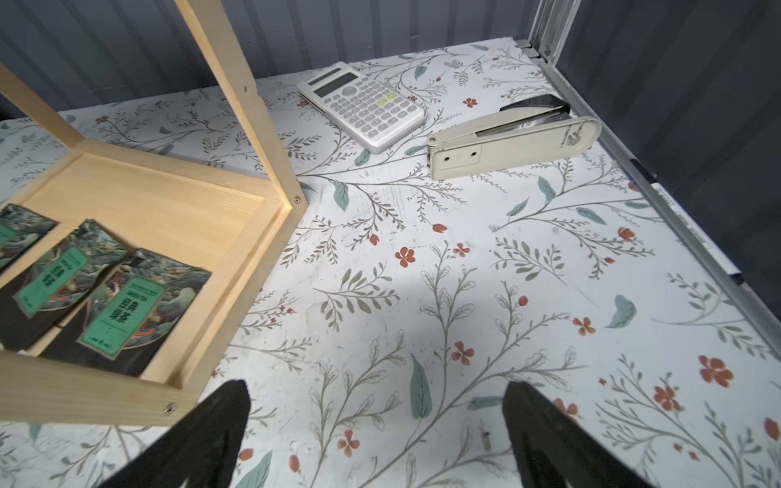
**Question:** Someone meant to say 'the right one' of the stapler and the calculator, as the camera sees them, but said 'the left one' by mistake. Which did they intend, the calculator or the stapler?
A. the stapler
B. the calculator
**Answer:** A

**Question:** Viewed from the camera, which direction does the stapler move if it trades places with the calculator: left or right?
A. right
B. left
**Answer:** B

